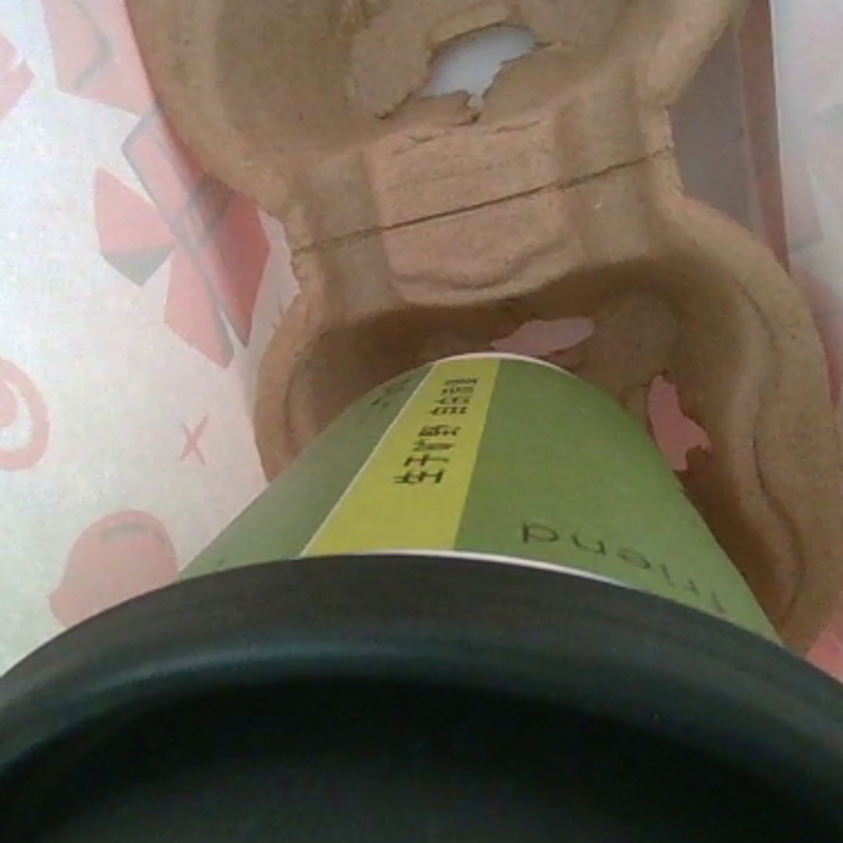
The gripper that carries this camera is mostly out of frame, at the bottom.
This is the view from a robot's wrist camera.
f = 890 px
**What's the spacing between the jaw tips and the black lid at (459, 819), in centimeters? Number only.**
3.3

